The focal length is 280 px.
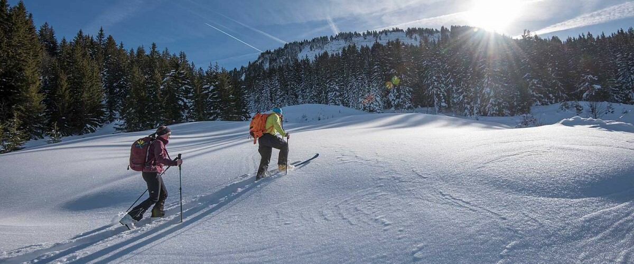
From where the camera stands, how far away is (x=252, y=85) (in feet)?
256

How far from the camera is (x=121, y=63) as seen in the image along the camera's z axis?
48.0m

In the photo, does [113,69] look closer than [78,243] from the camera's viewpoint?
No

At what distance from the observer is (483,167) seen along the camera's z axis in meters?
4.18

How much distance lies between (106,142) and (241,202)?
34.1 feet

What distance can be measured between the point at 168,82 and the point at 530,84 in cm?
4683

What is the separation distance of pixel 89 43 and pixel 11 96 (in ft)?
147

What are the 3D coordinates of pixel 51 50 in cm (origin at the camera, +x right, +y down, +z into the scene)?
(-5678, -1735, 5894)

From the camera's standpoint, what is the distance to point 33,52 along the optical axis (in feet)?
99.6

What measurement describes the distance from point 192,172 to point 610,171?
713 cm

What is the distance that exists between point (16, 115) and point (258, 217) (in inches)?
654

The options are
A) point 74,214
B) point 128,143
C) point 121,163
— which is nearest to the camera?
point 74,214

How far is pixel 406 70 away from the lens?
46594mm

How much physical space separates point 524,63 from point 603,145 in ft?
137

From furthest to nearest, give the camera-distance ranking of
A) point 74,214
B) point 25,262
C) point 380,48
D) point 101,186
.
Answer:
1. point 380,48
2. point 101,186
3. point 74,214
4. point 25,262

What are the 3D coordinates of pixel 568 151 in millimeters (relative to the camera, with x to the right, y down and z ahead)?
(3847, 303, 4211)

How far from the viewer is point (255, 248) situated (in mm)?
2926

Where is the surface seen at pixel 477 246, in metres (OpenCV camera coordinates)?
(1.39, 0.99, 2.38)

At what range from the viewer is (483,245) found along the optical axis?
2385 mm

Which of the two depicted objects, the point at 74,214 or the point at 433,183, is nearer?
the point at 433,183

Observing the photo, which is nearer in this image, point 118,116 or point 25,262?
point 25,262

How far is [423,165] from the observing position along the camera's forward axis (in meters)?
4.78

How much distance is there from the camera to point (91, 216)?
4.52 metres
